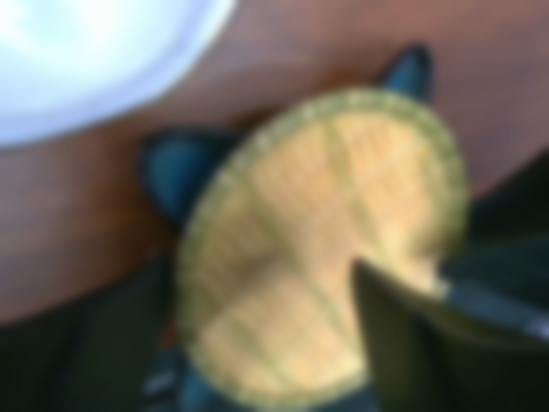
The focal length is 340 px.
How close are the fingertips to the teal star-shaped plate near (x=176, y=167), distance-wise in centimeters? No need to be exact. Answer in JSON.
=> {"result_cm": 5}
